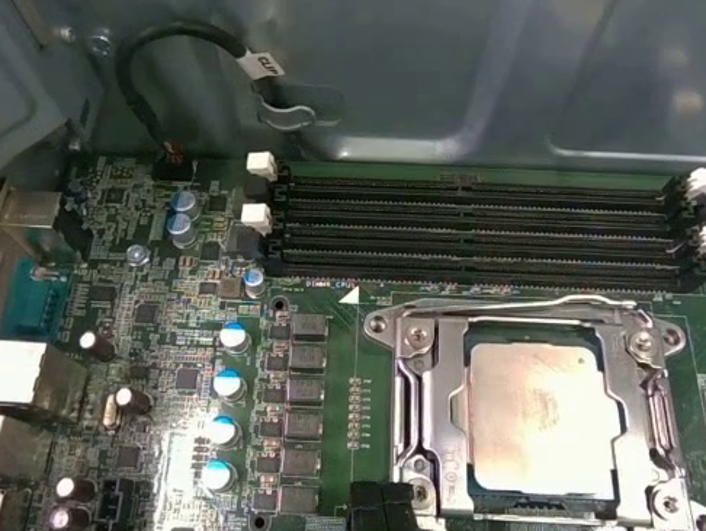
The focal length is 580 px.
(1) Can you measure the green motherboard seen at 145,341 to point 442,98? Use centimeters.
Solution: Roughly 12.2 cm in a straight line.
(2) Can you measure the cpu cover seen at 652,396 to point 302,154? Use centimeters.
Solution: Roughly 13.9 cm in a straight line.
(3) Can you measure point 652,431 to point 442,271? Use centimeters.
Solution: Roughly 7.8 cm in a straight line.
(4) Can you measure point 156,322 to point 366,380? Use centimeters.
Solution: Roughly 7.0 cm in a straight line.
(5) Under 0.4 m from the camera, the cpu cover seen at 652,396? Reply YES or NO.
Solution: YES
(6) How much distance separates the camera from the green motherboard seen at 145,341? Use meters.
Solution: The depth is 0.181 m.
